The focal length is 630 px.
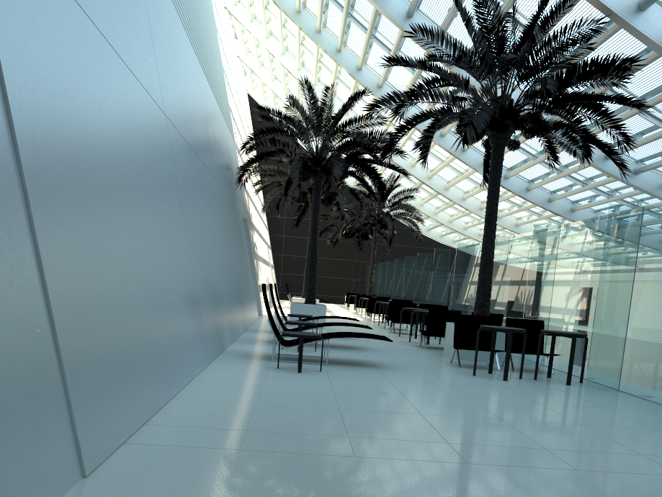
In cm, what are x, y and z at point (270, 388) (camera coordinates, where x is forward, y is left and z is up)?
(691, 68, -156)

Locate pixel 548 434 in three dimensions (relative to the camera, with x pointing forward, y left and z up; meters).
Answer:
(5.54, -2.00, -1.69)

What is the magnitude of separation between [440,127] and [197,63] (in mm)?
5207

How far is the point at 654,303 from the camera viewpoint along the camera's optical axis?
8452 millimetres

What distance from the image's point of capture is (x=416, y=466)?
4.16 m

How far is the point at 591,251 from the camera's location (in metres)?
10.5

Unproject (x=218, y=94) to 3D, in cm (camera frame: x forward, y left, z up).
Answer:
(1825, 306, 410)

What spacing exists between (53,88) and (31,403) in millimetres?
2199

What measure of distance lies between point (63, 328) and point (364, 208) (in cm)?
2897

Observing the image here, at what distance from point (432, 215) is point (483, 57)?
2541cm

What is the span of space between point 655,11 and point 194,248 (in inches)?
369

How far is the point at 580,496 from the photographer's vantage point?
374 centimetres

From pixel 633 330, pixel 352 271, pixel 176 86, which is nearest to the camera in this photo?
pixel 633 330

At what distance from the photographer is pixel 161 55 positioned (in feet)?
30.1

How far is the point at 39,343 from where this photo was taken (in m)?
3.26

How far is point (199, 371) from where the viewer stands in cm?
766

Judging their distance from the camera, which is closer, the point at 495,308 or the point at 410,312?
the point at 495,308

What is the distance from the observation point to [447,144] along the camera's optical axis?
2434cm

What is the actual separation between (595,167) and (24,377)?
18.1m

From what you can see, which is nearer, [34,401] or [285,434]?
[34,401]

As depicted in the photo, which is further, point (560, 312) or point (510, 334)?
point (560, 312)

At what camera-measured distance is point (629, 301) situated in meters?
9.06

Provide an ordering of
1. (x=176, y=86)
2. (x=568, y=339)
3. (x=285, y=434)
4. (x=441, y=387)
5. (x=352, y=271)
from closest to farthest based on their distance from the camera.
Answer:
(x=285, y=434), (x=441, y=387), (x=176, y=86), (x=568, y=339), (x=352, y=271)
